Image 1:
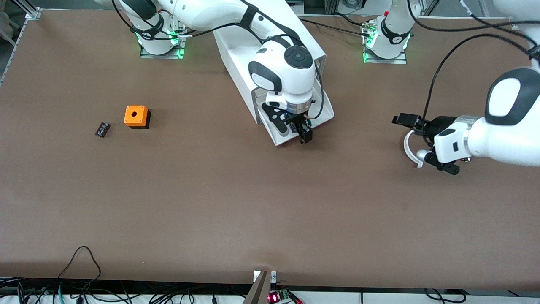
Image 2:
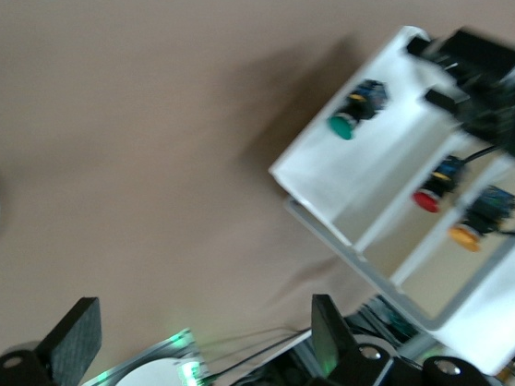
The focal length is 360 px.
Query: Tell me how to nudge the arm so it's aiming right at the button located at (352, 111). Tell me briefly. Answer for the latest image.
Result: Approximately 16.5 cm right and 10.9 cm up.
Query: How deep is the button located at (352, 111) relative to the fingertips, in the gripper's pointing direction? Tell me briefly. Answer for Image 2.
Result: About 30.4 cm.
